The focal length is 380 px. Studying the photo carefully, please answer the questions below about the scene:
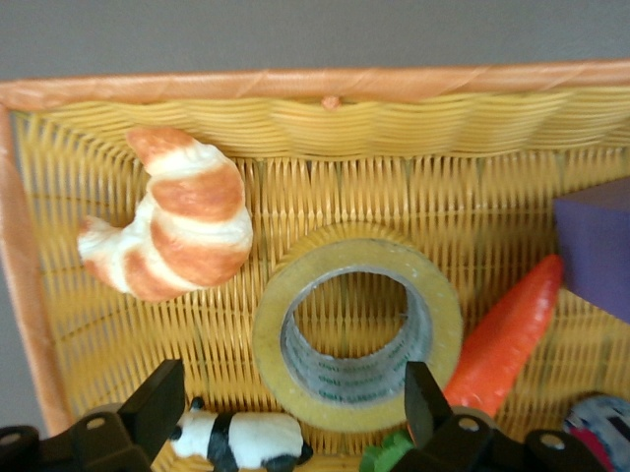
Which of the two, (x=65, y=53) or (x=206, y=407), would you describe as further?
(x=206, y=407)

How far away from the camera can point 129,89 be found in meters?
0.167

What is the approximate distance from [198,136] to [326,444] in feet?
0.751

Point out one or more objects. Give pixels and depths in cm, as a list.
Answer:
- tape [356,340]: 25.8 cm
- tray [295,88]: 16.7 cm

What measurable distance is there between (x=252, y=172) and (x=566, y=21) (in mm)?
198

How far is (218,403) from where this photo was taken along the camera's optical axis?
0.879 feet

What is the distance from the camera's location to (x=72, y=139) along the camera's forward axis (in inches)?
7.81

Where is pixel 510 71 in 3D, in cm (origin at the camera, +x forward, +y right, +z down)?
(15.9, 8.1, -7.1)

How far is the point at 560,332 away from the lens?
244 millimetres

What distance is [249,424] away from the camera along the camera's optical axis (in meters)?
0.248

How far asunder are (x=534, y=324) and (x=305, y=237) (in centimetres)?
14.1

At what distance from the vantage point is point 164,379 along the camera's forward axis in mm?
132

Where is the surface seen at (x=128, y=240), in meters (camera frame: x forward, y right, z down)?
(0.203, -0.102, 0.000)

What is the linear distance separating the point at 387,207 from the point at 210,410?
0.612 feet

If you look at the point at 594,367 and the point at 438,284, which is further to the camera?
the point at 594,367

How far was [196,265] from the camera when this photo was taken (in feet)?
0.645

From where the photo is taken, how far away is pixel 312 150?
0.218 metres

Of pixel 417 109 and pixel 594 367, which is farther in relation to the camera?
pixel 594 367
